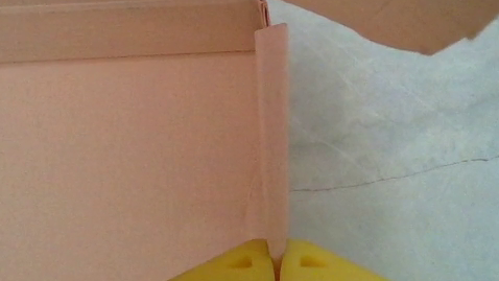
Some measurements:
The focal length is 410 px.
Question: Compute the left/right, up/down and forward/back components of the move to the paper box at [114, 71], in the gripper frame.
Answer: Left: 48 mm, up: 29 mm and forward: 47 mm

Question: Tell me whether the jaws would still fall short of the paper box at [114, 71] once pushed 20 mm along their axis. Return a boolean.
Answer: True

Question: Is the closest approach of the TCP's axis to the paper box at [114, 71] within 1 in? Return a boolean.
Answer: False

